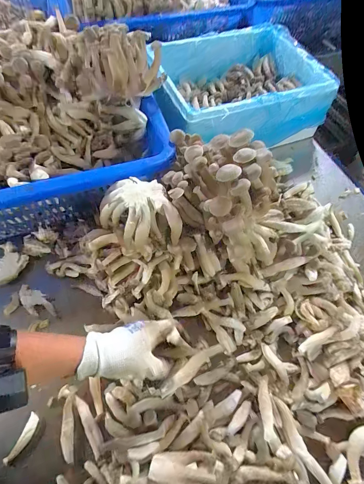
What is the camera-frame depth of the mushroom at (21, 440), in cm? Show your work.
Edges: (37, 414), (6, 465)
Real size across the view ≈ 8.7 cm
Size in pixels = √((37 - 6)² + (465 - 414)²) = 60 px
Focal length ≈ 280 px
Distance from the camera = focal length × real size / size in pixels = 280 × 8.7 / 60 = 40.6 cm
